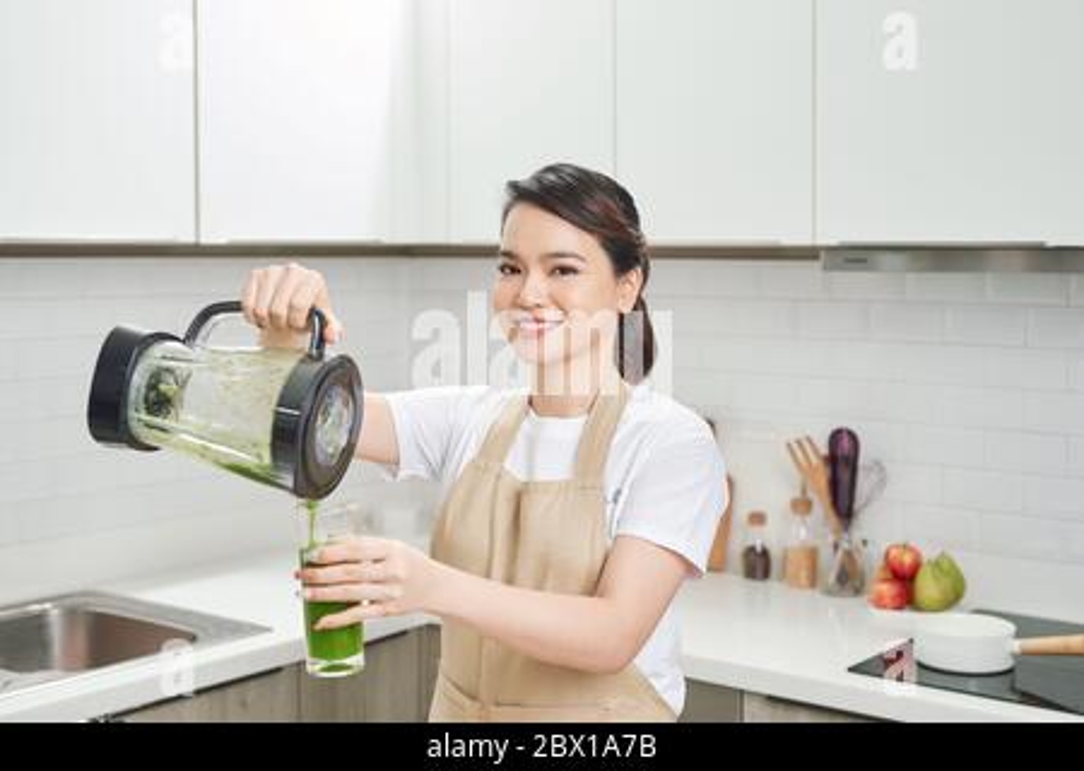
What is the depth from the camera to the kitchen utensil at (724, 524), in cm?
348.2
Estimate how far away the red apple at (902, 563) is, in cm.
309.6
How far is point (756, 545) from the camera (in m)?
3.406
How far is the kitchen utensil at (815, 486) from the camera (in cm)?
328.8
